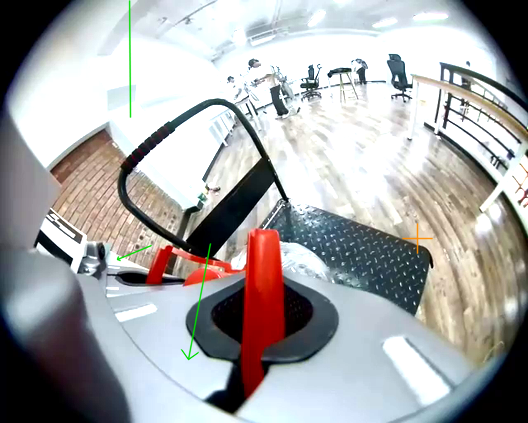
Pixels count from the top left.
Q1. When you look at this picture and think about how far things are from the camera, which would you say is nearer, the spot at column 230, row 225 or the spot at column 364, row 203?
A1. The spot at column 230, row 225

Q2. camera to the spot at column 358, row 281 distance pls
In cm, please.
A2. 38.2 centimetres

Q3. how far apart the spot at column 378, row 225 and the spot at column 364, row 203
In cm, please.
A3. 18.4 centimetres

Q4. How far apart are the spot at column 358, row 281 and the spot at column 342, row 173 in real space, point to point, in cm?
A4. 85.9 centimetres

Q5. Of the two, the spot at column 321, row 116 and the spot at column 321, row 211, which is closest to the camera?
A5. The spot at column 321, row 211

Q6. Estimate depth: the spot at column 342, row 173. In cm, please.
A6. 93.4 centimetres

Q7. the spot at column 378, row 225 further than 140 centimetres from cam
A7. No

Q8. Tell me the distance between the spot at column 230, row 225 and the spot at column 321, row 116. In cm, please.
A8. 256.4 centimetres

